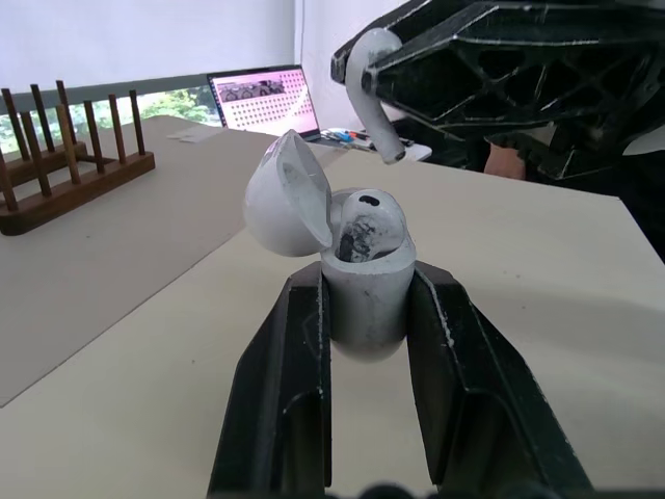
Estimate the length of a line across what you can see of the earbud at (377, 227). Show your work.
Real size ≈ 1.4 cm
Edge pixels: (341, 223), (405, 231)
Size in the image = √((405 - 341)² + (231 - 223)²) = 64 px
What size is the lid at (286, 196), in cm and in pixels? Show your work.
Real size ≈ 2.6 cm
Edge pixels: (285, 134), (288, 255)
Size in the image = √((288 - 285)² + (255 - 134)²) = 121 px
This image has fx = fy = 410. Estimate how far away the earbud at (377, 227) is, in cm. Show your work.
Distance from the camera = focal length · real size / size in the image = 410 · 1.4 / 64 = 9.0 cm
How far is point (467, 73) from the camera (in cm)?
8.3
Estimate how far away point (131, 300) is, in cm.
27.8
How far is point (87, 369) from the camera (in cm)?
22.2
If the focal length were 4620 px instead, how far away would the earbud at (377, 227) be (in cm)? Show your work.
Distance from the camera = focal length · real size / size in the image = 4620 · 1.4 / 64 = 101.1 cm
